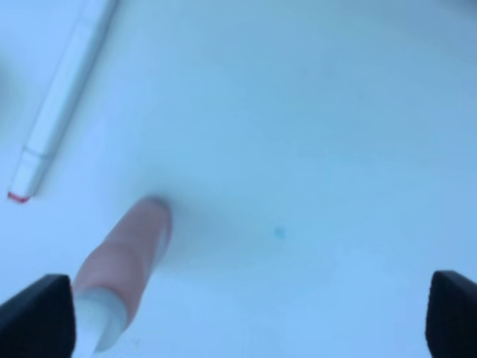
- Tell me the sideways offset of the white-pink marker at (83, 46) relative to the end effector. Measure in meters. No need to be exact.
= left: 0.09
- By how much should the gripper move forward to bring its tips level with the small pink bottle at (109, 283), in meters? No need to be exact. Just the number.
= 0.08
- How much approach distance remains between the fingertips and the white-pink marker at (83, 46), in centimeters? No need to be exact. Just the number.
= 18
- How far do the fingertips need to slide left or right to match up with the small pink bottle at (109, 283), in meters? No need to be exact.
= left: 0.06
